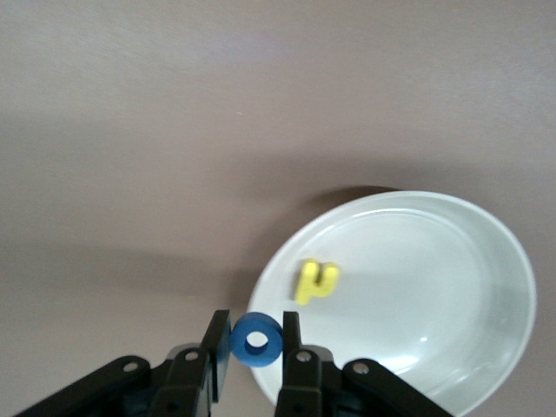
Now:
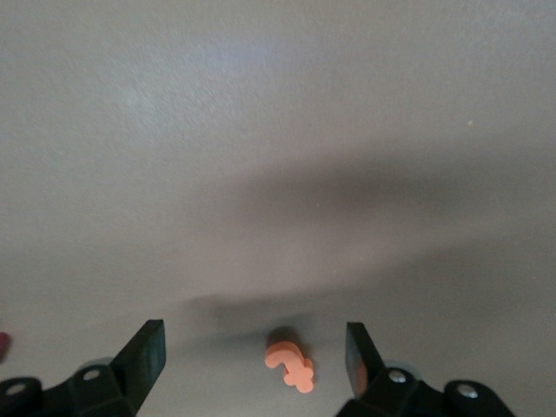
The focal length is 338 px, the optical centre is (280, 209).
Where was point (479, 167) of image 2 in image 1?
[61, 327]
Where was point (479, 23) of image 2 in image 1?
[69, 247]
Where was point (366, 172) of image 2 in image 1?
out of view
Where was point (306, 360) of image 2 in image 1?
out of view
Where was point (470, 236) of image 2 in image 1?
[51, 365]
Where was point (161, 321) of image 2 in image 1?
on the gripper
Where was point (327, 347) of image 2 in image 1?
out of view
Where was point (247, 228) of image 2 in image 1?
out of view
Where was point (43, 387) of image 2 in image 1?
on the gripper
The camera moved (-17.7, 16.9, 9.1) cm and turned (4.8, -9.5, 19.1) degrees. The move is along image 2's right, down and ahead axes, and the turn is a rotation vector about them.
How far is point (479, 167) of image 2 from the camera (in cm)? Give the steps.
Same point in image 1: (61, 327)
Lens distortion: small
With the camera's turn undone = (61, 327) rotated by (-4.8, 9.5, -19.1) degrees = (177, 403)
Parallax in x = 177 - 479 = -302 px
Pixels from centre = 177 - 280 = -103 px
Depth = (focal length · move right - pixels from centre · move ahead) / parallax = (338 · (-17.7) - (-103) · 9.1) / (-302) = (-5982.6 - (-937.3)) / (-302) = -5045.3 / (-302) = 16.7 cm
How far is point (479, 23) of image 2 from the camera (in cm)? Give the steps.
Same point in image 1: (69, 247)
Lens distortion: small
With the camera's turn undone = (69, 247) rotated by (-4.8, 9.5, -19.1) degrees = (162, 326)
Parallax in x = 162 - 479 = -317 px
Pixels from centre = 162 - 280 = -118 px
Depth = (focal length · move right - pixels from centre · move ahead) / parallax = (338 · (-17.7) - (-118) · 9.1) / (-317) = (-5982.6 - (-1073.8)) / (-317) = -4908.8 / (-317) = 15.5 cm
